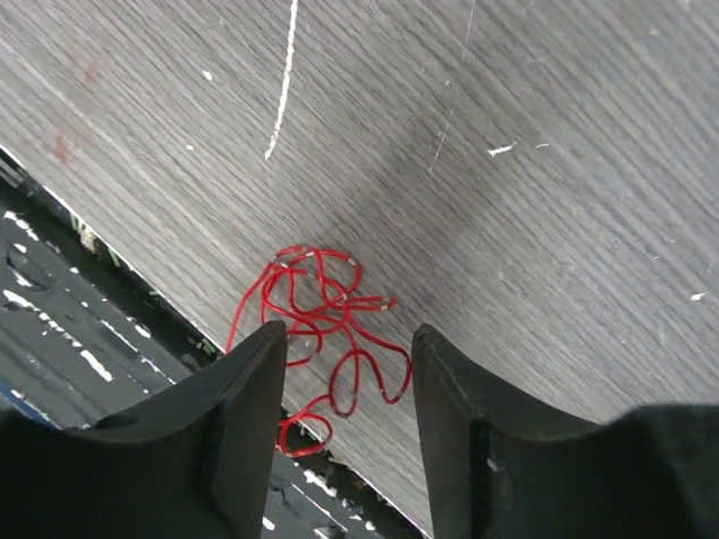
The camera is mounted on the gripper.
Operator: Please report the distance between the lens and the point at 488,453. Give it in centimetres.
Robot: Close to 6.7 centimeters.
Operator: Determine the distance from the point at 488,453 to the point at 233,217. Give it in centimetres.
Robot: That's roughly 12.0 centimeters.
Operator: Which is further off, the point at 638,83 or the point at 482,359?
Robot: The point at 482,359 is further.
